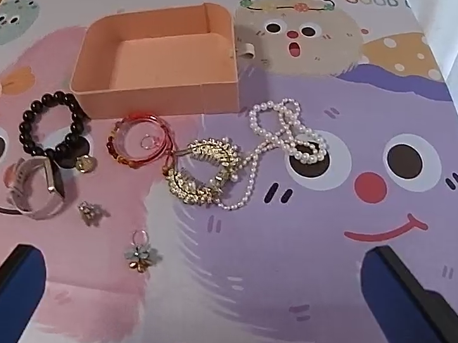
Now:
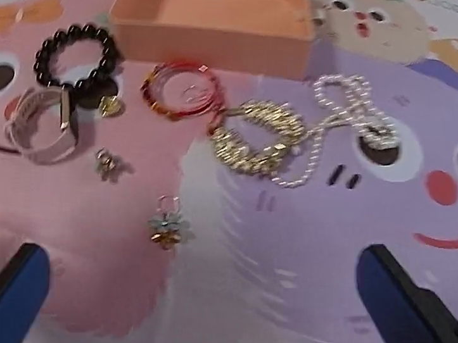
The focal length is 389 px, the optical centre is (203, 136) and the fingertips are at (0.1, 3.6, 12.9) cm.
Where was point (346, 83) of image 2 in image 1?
[278, 108]
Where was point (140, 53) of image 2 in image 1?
[102, 112]
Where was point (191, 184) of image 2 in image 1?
[155, 218]
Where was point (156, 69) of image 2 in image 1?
[116, 126]
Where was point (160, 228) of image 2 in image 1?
[135, 257]
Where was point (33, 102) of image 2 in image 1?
[24, 170]
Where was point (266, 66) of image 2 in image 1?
[206, 107]
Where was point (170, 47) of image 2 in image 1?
[125, 105]
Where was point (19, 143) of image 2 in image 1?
[19, 206]
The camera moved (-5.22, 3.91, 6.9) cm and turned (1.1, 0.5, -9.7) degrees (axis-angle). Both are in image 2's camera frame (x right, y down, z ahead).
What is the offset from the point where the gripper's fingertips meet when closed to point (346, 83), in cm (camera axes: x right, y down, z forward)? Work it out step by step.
Same point in image 1: (278, 108)
Lens distortion: too large to triangulate
Estimated depth: about 33.1 cm
Right of the camera: about 12.9 cm
Down from the camera: about -4.7 cm
Offset = (right, down, depth) - fingertips = (12.9, -4.7, 33.1) - (0.1, 3.6, 12.9) = (12.8, -8.3, 20.2) cm
If I closed now, would that point be between the fingertips? no
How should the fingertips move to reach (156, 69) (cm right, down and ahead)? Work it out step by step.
Same point in image 1: (116, 126)
Lens distortion: small
Without the rotation = (116, 126) rotated by (-1.1, -0.5, 9.7) degrees = (115, 119)
Parallax in y = 119 - 69 = 50 px
Pixels from centre = 119 - 136 = -17 px
Depth = (focal length * move down - pixels from centre * move ahead) / parallax = (389 * 3.91 - (-17) * 6.9) / 50 = (1520.99 - (-117.3)) / 50 = 1638.29 / 50 = 32.8 cm
Right of the camera = (x - centre x) * depth / focal length = (156 - 203) * 32.8 / 389 = -4.0 cm
Down from the camera = (y - centre y) * depth / focal length = (69 - 136) * 32.8 / 389 = -5.6 cm
Offset = (right, down, depth) - fingertips = (-4.0, -5.6, 32.8) - (0.1, 3.6, 12.9) = (-4.1, -9.2, 19.9) cm
If I closed now, would that point be between the fingertips? no
